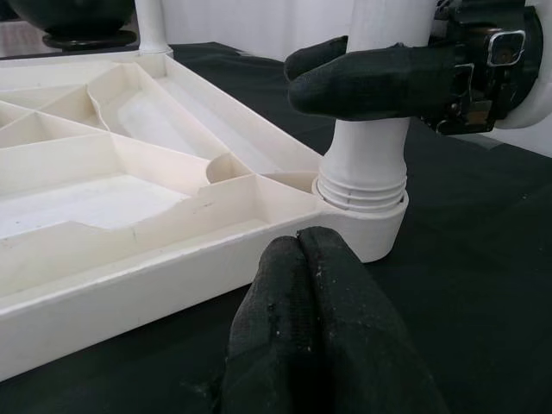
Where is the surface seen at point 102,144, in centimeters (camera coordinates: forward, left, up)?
(22.0, 10.9, 3.7)

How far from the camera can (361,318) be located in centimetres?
6.0

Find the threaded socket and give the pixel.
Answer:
(373, 234)

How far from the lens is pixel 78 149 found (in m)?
0.214

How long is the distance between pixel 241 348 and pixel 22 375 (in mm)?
108

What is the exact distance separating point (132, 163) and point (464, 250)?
20.5 centimetres

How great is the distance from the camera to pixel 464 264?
0.193 m

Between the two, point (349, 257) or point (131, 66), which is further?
point (131, 66)

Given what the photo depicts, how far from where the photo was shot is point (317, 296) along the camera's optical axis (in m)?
0.067

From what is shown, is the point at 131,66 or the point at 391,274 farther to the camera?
the point at 131,66

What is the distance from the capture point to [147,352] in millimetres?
133

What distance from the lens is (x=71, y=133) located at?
0.242 meters

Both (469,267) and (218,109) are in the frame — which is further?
(218,109)

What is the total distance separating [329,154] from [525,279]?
0.123 meters

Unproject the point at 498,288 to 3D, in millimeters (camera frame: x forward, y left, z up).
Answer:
(179, -108, -42)

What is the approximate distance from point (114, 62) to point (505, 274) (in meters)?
0.418

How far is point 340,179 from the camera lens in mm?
159

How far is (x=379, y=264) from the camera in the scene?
18.6 centimetres
